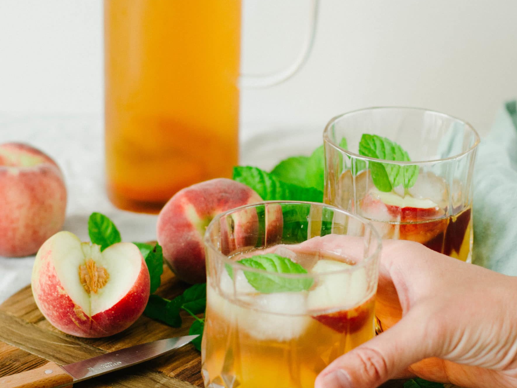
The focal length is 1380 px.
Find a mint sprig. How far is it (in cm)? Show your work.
Location: (274, 186)
Endpoints: (232, 172), (321, 200)
Size in the image = √((321 − 232)² + (200 − 172)²) = 93 px
Actual size ≈ 5.4 cm
Depth = focal length × actual size / size in the image = 1380 × 5.4 / 93 = 80.1 cm
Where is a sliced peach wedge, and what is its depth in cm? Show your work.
Location: (89, 285)
Endpoints: (34, 272), (147, 298)
Size in the image = √((147 − 34)² + (298 − 272)²) = 116 px
Actual size ≈ 6.1 cm
Depth = focal length × actual size / size in the image = 1380 × 6.1 / 116 = 72.6 cm
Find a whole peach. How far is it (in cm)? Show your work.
Location: (196, 221)
Endpoints: (166, 261), (239, 183)
Size in the image = √((239 − 166)² + (261 − 183)²) = 107 px
Actual size ≈ 6.0 cm
Depth = focal length × actual size / size in the image = 1380 × 6.0 / 107 = 77.4 cm
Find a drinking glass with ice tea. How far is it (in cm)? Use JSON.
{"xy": [285, 314], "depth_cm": 60.1}
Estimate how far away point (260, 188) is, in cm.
80.2
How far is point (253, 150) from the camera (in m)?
1.017
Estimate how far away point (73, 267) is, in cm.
71.9
